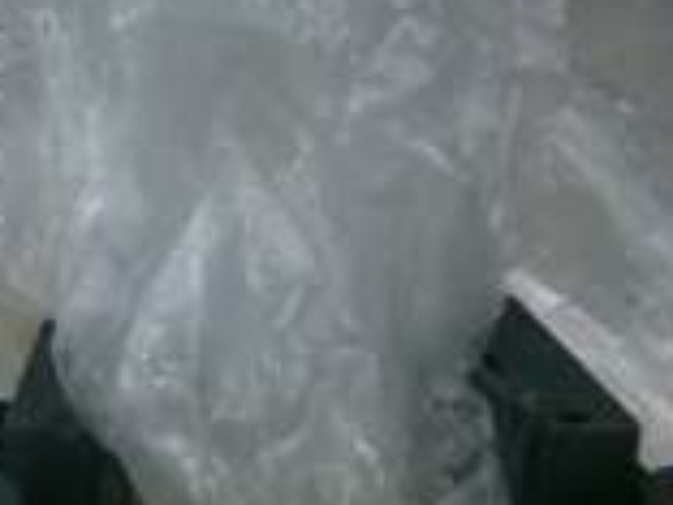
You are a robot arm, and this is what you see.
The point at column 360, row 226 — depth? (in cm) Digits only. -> 8.1
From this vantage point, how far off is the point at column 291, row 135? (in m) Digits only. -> 0.082
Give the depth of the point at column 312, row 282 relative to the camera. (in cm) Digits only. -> 7.8
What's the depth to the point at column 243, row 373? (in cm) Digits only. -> 7.5
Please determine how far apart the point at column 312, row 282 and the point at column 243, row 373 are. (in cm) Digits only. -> 0.9
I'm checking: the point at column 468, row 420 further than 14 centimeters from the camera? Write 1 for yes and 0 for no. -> 0
